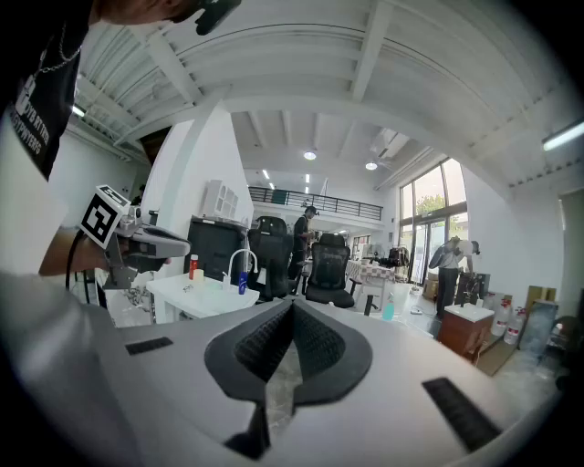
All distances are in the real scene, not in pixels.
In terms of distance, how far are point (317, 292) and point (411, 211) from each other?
5949 mm

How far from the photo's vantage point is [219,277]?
125.1cm

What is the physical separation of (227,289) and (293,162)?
732.8cm

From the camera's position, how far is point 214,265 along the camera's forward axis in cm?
125.2

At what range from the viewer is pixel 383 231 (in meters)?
6.326

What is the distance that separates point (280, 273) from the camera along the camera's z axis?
134.9 cm

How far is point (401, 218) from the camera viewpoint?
5.432 metres

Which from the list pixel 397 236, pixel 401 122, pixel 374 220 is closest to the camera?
pixel 401 122

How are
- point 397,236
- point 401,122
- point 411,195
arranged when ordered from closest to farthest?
point 401,122
point 411,195
point 397,236

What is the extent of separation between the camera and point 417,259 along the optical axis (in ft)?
13.495

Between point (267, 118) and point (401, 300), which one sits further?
point (267, 118)

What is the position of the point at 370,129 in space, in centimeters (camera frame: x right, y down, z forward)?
(311.1, -419.1, 443.3)

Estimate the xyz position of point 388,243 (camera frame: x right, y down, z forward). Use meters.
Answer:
(4.490, 0.545, 5.798)

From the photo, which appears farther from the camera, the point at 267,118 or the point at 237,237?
the point at 267,118

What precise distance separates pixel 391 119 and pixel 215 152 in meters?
3.048

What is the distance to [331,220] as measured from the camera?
6881 millimetres

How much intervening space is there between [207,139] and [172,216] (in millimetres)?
887

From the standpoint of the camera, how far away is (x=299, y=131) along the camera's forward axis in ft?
19.334

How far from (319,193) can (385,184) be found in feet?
11.516

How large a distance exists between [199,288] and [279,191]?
6818 mm

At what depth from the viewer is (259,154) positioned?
6.967m

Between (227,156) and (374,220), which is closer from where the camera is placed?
(227,156)

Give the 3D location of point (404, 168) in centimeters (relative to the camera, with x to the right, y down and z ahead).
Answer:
(452.8, -262.8, 443.1)
